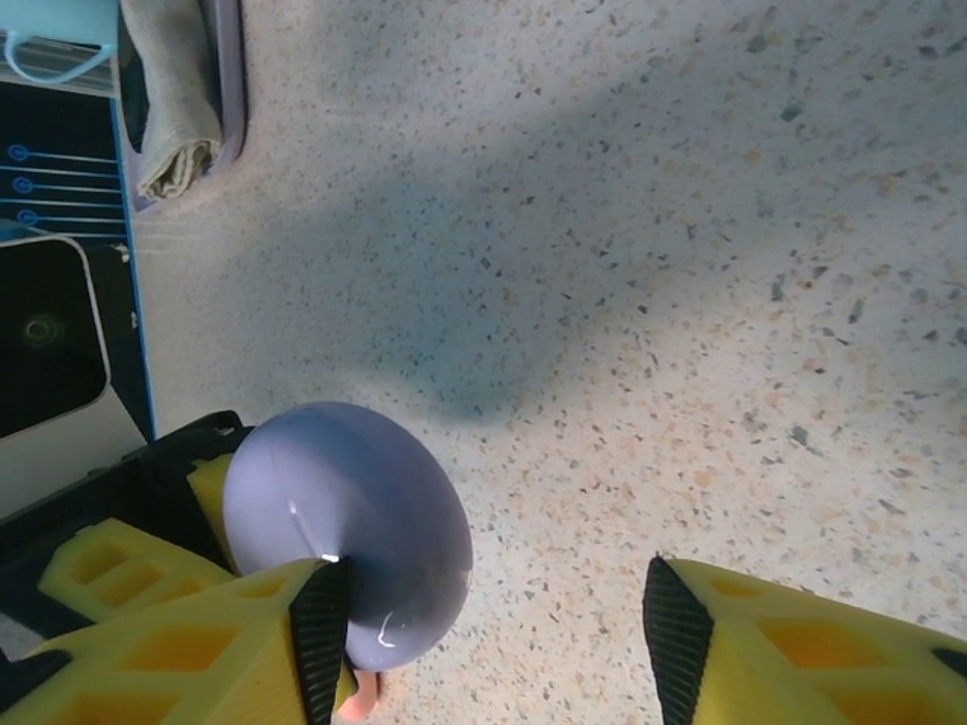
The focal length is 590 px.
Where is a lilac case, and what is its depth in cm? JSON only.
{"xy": [355, 529], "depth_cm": 9.3}
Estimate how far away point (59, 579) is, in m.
0.109
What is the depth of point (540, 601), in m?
0.197
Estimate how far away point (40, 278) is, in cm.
12.5
